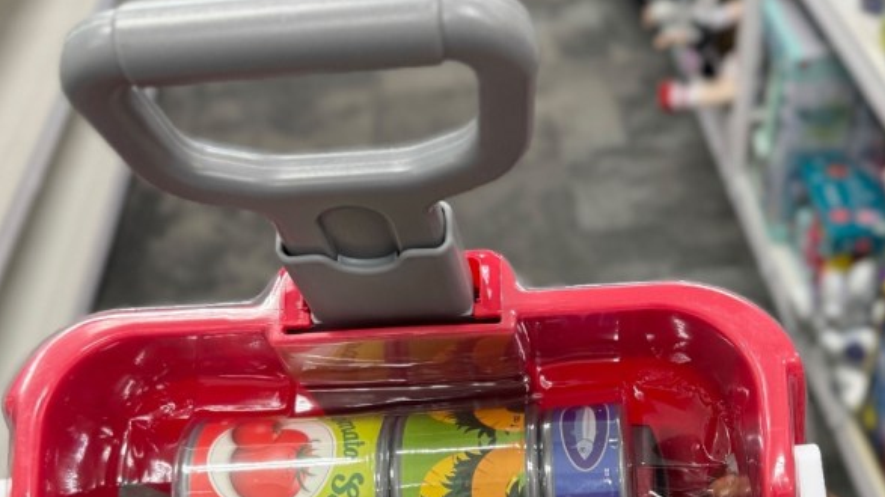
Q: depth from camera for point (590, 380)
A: 553 mm
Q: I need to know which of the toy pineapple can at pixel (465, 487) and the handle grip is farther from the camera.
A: The toy pineapple can
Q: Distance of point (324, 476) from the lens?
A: 530 mm
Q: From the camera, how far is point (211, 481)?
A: 535 mm
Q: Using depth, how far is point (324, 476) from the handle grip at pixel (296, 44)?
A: 171 mm
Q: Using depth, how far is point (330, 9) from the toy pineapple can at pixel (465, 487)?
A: 180 mm
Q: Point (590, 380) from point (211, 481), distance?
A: 140 mm
